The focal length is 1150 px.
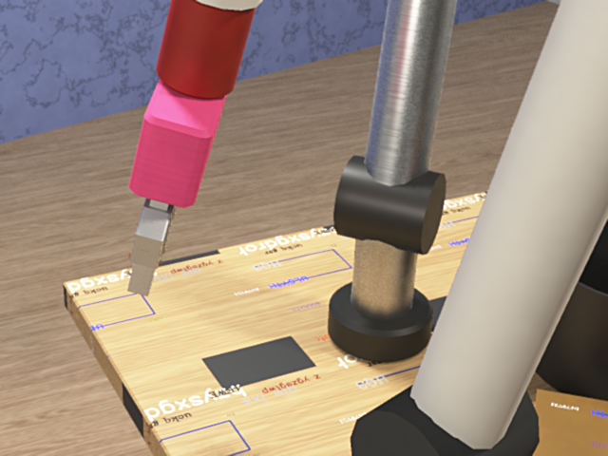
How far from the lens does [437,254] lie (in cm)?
122.9

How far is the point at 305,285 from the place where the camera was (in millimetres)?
1162

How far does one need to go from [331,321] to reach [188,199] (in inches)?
13.07

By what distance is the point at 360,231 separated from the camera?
1008mm

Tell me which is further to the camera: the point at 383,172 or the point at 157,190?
the point at 383,172

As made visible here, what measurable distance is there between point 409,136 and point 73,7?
232.6 centimetres

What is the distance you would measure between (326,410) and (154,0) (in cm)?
247.8

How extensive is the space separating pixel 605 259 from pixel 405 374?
25.3 cm

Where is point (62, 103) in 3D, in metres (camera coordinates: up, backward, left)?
(0.350, -3.231, 0.677)

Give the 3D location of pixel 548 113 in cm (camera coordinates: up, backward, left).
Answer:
(5.3, -53.6, -11.4)

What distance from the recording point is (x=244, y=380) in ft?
3.349

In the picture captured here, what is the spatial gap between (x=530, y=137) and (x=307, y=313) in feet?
1.941

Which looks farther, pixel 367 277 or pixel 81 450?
pixel 81 450

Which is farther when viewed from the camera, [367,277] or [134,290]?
[367,277]

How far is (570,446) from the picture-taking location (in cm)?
91.4

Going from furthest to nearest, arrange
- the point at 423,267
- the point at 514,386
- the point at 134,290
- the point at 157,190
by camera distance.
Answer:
the point at 423,267 > the point at 134,290 > the point at 157,190 > the point at 514,386

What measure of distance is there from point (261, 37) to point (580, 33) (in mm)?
3149

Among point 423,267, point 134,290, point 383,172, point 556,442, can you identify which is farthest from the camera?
point 423,267

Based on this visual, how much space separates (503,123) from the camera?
3429mm

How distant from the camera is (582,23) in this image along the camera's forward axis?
1.667 ft

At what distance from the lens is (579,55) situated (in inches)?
20.22

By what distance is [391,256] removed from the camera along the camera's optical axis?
1017 mm

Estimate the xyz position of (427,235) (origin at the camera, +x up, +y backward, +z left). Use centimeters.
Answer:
(-0.6, -100.4, -10.7)
